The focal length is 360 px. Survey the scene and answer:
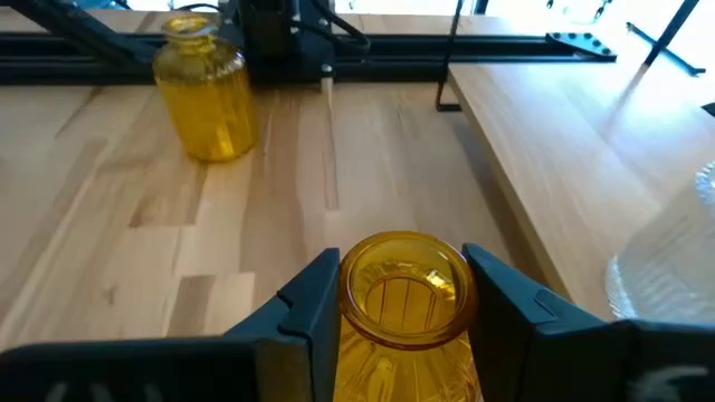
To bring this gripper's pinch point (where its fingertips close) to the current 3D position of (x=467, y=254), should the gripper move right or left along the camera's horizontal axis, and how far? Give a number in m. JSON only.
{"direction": "right", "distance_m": 0.017}

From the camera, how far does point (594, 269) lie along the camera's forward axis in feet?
0.61

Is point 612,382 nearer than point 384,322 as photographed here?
Yes

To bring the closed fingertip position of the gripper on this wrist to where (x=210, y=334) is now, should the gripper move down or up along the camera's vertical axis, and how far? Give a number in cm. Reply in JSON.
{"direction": "down", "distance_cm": 5.4}

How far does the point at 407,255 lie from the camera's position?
92 mm

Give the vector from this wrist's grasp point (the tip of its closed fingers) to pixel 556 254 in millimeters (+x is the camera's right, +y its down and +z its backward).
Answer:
(92, 10, -83)

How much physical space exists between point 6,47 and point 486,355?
0.51 meters

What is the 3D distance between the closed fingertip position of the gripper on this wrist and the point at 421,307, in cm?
2.4

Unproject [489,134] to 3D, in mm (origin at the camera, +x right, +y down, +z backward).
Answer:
(90, -48, -260)

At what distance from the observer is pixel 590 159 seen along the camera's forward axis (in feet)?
0.81

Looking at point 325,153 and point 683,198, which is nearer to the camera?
point 683,198

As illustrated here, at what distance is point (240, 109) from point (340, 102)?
11.1 cm

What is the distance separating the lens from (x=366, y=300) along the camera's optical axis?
0.09 metres

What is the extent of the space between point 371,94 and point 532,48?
21.0cm

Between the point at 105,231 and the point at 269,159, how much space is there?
12.3 centimetres

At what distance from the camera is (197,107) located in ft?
0.83

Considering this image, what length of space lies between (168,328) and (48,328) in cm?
6.3

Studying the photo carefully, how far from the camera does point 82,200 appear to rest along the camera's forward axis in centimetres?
25.5

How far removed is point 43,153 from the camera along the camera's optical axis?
0.935 ft

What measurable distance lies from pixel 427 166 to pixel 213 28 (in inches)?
7.25

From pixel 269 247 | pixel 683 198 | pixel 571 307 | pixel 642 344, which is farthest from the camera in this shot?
pixel 269 247

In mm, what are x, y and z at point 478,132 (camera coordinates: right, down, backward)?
(85, -51, -269)

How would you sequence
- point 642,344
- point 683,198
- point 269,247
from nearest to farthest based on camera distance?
point 642,344 → point 683,198 → point 269,247

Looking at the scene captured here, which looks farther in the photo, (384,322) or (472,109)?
(472,109)

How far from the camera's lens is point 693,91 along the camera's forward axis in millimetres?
321

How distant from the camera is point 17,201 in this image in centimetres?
25.1

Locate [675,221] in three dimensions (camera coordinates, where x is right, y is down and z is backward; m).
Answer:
(0.126, 0.008, -0.145)
